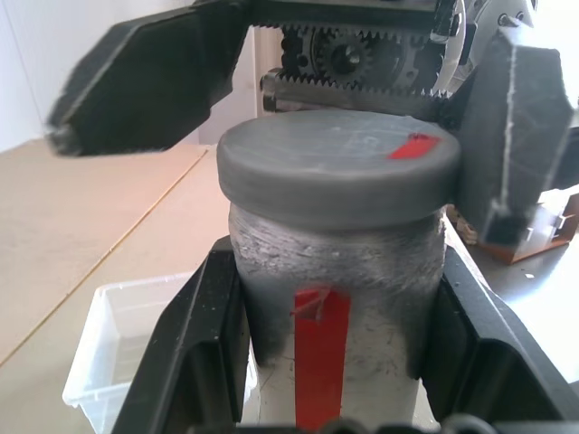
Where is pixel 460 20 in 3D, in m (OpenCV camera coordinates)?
(0.045, -0.052, 0.093)

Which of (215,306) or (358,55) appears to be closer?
(215,306)

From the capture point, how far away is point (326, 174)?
0.05 meters

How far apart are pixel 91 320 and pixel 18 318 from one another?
109mm

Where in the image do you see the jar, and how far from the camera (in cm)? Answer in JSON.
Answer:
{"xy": [339, 299], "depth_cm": 6.1}

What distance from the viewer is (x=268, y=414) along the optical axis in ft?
0.28

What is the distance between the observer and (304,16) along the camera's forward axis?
0.10 m

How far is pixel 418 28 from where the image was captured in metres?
0.09

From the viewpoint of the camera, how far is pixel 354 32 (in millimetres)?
97

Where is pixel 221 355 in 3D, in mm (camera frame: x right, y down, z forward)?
(-12, 23, 61)

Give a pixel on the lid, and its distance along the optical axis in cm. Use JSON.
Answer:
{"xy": [336, 163], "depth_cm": 5.6}

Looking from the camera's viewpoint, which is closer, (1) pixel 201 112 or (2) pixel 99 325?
(1) pixel 201 112

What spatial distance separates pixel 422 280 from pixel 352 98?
61 mm

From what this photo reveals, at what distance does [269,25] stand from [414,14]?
0.130 ft

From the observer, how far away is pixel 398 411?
7.9 centimetres

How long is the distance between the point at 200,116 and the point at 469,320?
77 millimetres

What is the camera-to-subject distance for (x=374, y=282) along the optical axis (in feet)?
0.20

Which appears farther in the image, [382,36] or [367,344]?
[382,36]

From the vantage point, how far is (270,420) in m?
0.09
